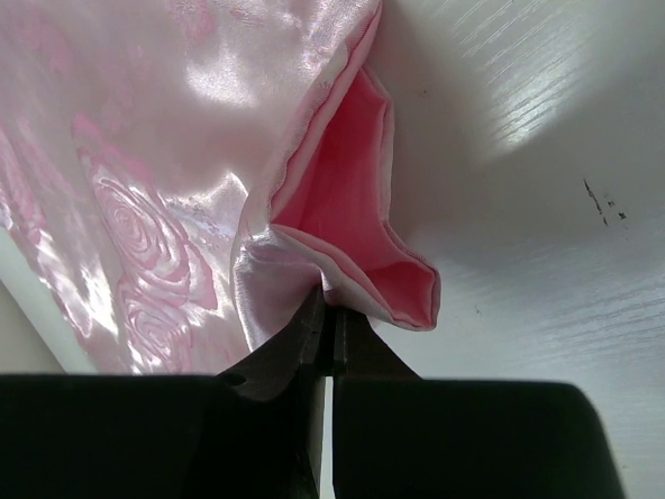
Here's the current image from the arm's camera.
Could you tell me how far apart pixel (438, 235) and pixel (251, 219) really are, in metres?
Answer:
Roughly 0.063 metres.
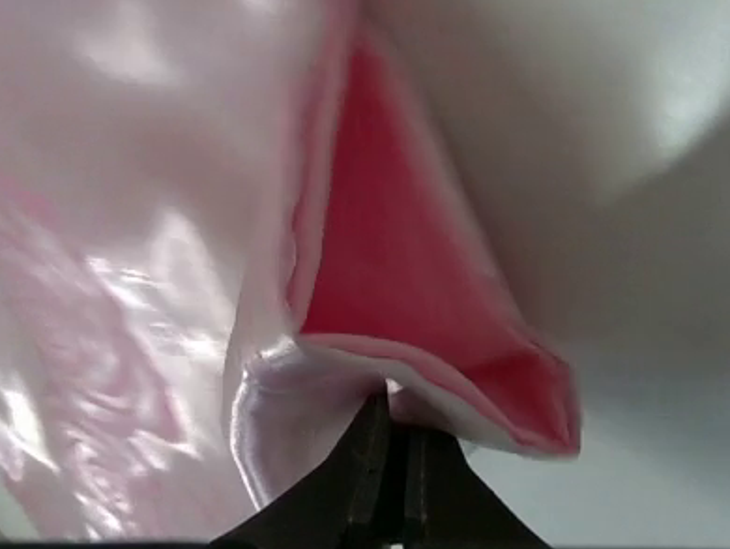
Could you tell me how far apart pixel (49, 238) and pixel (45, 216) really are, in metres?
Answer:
Roughly 0.013 metres.
